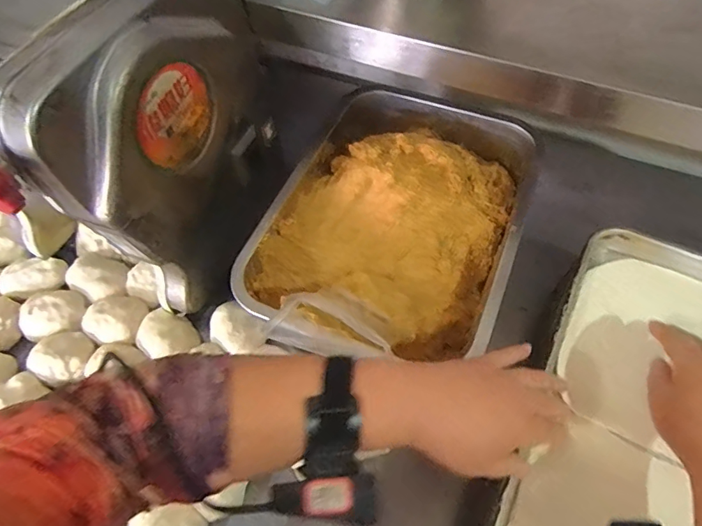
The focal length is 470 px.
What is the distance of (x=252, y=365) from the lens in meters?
0.330

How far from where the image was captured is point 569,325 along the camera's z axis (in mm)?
460

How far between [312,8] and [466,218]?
0.280 metres

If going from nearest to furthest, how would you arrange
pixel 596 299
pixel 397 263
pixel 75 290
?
pixel 596 299
pixel 397 263
pixel 75 290

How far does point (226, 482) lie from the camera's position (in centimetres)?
31.0

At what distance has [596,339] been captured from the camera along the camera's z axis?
1.496 feet

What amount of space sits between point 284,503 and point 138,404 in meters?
0.113

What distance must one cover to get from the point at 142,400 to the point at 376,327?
0.239 meters

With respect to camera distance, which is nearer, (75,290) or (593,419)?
(593,419)

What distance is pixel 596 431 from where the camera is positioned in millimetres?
412

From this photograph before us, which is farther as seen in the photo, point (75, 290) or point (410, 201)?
point (75, 290)

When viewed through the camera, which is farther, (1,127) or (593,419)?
(593,419)

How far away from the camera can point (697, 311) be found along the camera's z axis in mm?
458

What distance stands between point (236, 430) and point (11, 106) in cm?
26.8

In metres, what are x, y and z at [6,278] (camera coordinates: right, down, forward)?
(-0.452, 0.020, 0.644)

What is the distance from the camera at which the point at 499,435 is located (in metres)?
0.330

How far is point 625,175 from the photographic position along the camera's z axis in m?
0.705

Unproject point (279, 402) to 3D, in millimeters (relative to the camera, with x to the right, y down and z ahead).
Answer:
(-45, 90, 312)

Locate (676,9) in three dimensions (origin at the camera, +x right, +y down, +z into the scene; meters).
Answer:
(0.315, -0.246, 0.439)

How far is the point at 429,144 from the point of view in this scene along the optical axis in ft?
1.867

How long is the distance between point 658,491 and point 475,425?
0.197 meters

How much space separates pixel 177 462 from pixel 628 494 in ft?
1.149

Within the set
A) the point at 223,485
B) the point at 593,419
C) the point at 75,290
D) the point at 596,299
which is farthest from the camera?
the point at 75,290
